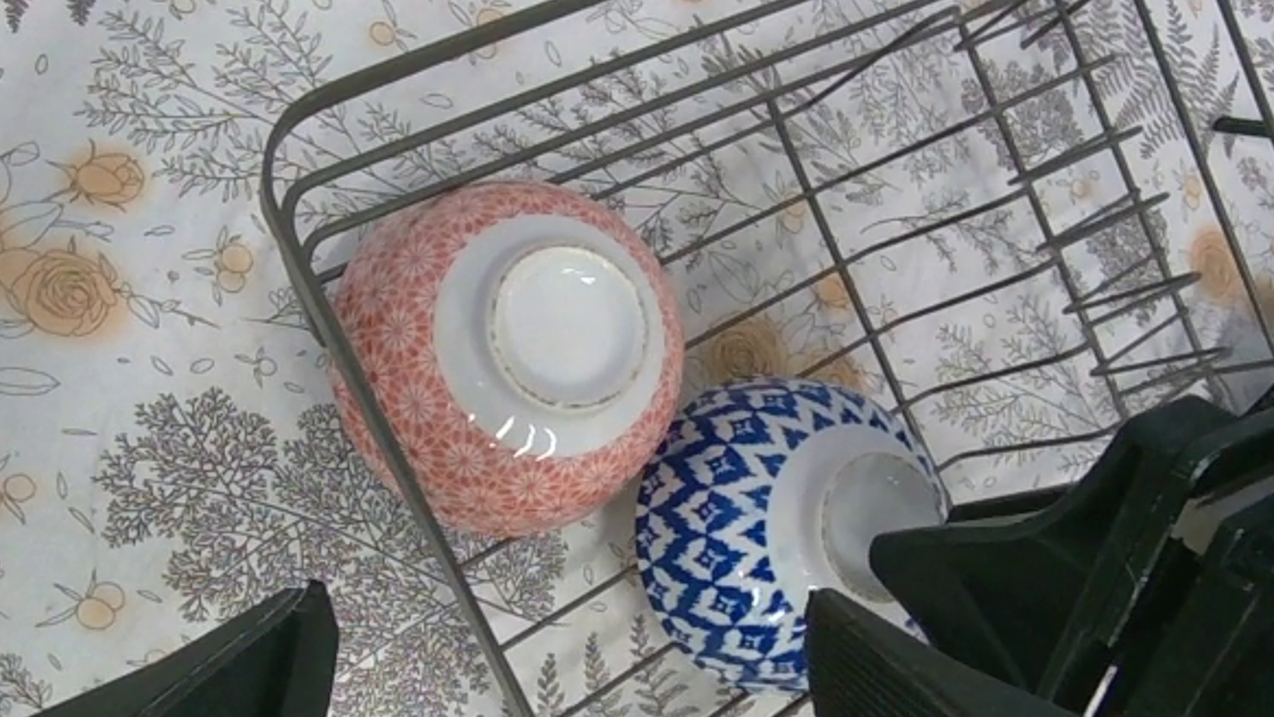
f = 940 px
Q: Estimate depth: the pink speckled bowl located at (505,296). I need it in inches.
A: 10.0
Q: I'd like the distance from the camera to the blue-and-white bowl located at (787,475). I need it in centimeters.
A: 29.3
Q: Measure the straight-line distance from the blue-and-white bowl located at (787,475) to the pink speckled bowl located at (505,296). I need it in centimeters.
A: 10.5
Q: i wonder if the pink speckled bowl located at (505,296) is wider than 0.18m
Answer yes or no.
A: No.
